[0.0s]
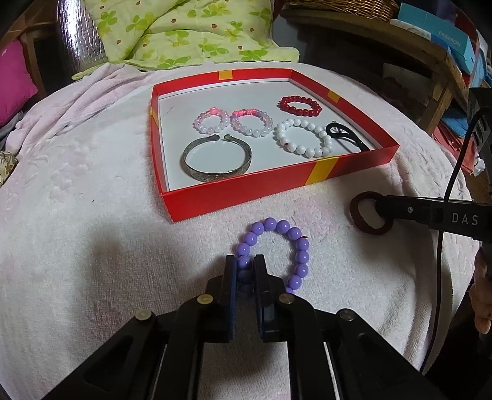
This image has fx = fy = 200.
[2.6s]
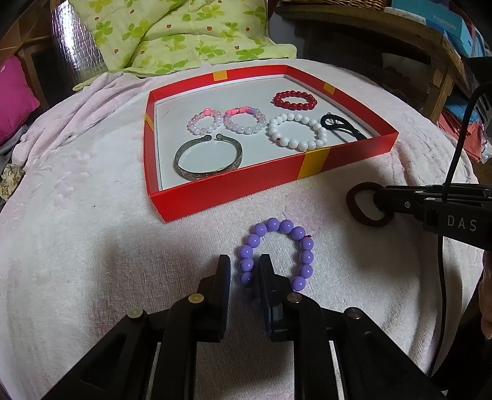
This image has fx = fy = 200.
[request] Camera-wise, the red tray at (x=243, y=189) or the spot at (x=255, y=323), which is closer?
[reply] spot at (x=255, y=323)
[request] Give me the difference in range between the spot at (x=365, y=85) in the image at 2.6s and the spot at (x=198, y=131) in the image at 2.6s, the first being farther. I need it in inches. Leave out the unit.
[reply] 7.3
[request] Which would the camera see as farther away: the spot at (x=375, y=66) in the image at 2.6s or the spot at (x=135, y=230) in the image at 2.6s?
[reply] spot at (x=375, y=66) in the image at 2.6s
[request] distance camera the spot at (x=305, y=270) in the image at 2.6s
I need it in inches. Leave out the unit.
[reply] 4.5
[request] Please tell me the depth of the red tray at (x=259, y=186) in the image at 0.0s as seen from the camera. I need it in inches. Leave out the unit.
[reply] 5.6
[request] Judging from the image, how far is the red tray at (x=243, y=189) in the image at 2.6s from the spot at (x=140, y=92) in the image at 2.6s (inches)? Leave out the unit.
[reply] 18.6
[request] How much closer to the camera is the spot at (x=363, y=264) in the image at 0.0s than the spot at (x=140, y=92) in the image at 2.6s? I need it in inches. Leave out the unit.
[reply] 11.3
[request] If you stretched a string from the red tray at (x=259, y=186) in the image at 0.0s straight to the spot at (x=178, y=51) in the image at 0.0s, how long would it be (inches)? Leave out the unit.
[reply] 26.9
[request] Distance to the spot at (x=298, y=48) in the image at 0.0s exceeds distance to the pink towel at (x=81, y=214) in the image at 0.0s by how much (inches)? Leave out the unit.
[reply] 27.5
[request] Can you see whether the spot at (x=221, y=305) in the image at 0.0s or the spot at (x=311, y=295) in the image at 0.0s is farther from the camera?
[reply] spot at (x=311, y=295) in the image at 0.0s
